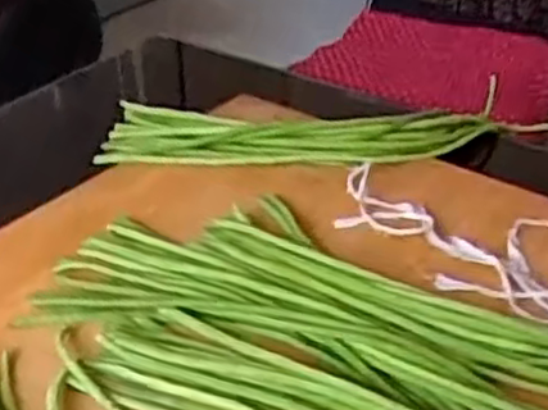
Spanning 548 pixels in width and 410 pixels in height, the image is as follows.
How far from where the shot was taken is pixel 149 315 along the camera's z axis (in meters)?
0.612

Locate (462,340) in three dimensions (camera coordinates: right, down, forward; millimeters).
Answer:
(123, 88, 596)

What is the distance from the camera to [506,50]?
1.418m

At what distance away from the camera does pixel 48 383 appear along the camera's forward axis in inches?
22.32

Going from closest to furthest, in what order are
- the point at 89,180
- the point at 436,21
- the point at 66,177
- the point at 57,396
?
the point at 57,396
the point at 89,180
the point at 66,177
the point at 436,21

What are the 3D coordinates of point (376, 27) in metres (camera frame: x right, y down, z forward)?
(0.169, -0.293, 1.478)

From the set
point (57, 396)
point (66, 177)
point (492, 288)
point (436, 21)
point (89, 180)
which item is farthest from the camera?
point (436, 21)

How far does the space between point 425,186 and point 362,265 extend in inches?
5.94

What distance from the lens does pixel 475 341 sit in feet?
1.951

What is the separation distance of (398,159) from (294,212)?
0.133m

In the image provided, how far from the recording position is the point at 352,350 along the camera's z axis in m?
0.582

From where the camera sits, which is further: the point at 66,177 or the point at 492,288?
the point at 66,177

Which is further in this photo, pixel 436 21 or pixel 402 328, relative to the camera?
pixel 436 21

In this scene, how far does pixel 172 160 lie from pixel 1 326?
24.1 cm

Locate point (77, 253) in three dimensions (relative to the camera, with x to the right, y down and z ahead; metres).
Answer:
(-0.148, 0.036, 0.675)

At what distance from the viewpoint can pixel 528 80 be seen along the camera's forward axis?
1443 mm

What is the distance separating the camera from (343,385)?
549mm

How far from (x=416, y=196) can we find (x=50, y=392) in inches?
14.41

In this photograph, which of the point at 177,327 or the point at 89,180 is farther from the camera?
the point at 89,180

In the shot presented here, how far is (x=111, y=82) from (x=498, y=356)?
67.4 centimetres

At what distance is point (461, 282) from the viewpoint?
656 mm

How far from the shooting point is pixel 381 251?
27.27 inches

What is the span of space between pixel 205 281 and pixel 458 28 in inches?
39.06
